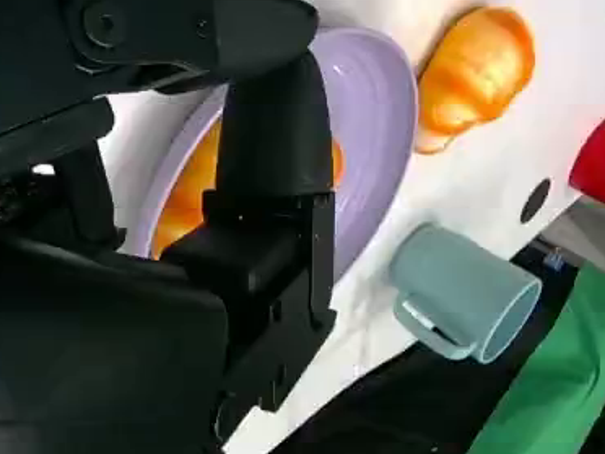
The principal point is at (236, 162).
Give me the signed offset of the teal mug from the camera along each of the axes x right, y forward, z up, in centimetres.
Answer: (16.8, 47.1, -9.7)
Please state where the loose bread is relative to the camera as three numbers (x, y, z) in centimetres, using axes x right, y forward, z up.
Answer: (15.0, 39.3, 4.4)
